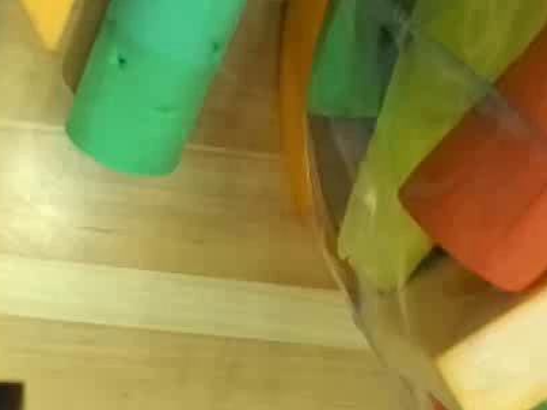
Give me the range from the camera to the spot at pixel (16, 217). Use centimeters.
around 33.7 centimeters
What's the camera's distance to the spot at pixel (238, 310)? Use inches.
around 14.8 inches
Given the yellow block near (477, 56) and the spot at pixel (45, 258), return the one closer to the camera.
the yellow block near (477, 56)
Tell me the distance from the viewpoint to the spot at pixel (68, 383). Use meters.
around 0.376 meters
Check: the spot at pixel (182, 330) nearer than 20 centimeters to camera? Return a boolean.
false
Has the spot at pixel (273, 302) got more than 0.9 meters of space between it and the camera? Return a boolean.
false
